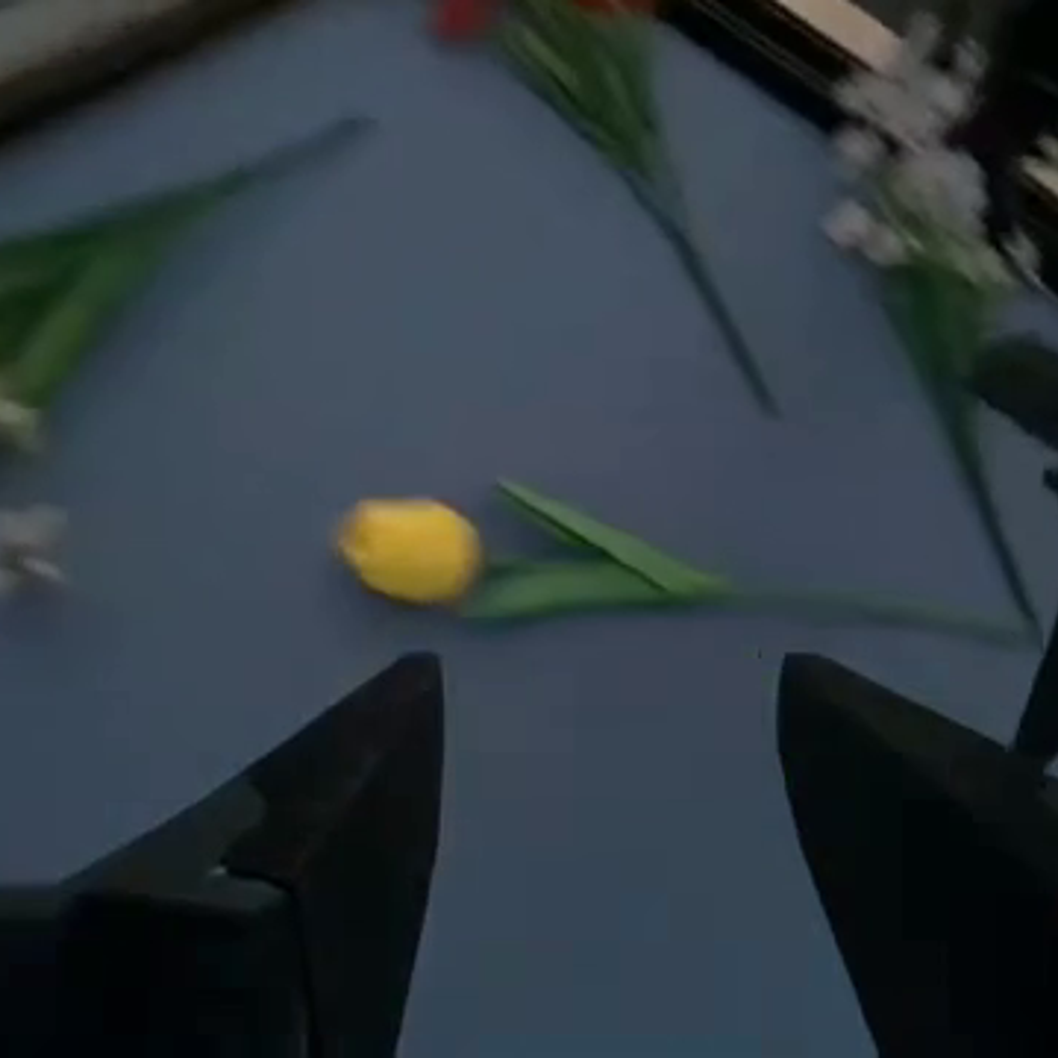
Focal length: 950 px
[INFO] the yellow tulip est. width (millimetres): 50
[INFO] distance camera to the yellow tulip (millimetres): 326
